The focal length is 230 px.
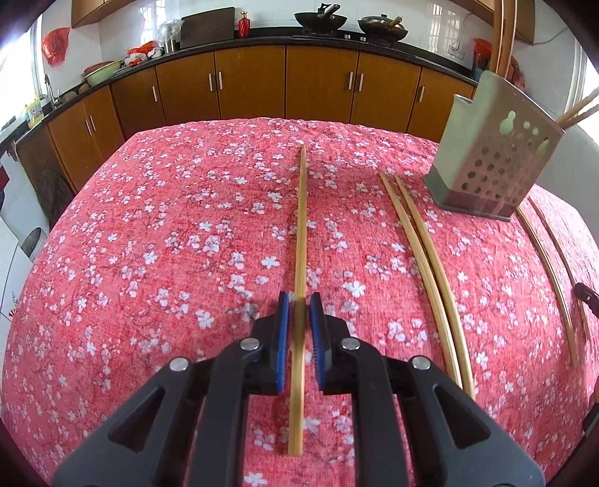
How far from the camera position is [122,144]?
1.101 m

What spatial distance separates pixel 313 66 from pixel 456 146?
3.628 ft

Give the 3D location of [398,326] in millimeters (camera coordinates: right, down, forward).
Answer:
(58, 47, 118)

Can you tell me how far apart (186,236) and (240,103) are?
120.8cm

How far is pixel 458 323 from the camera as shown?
11.2 cm

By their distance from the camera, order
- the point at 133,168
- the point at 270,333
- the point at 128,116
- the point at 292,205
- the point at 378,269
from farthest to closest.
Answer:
the point at 128,116, the point at 133,168, the point at 292,205, the point at 378,269, the point at 270,333

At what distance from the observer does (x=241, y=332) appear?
4.48 inches

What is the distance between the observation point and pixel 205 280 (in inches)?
5.19

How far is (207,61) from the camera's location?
0.837m

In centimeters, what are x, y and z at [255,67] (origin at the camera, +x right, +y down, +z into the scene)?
(-22.0, -89.8, 89.8)

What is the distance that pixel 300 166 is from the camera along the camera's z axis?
209mm

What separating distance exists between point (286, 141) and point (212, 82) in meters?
1.112

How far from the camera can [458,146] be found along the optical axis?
0.150 m

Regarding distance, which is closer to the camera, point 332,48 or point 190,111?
point 332,48

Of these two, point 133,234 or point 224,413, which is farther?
point 133,234

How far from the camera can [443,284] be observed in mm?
131

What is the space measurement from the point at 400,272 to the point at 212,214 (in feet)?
0.468
